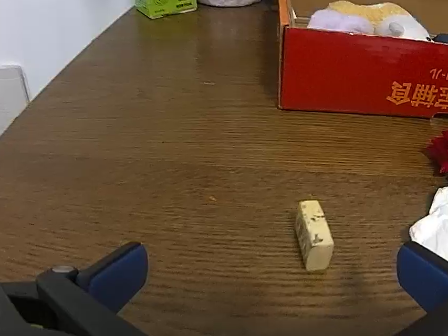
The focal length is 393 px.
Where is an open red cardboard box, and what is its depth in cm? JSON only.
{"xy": [432, 86], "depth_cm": 29.8}
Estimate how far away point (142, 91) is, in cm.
34.0
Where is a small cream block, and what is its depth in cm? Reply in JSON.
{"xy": [315, 241], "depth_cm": 18.5}
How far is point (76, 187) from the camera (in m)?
0.237
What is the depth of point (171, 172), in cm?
25.4
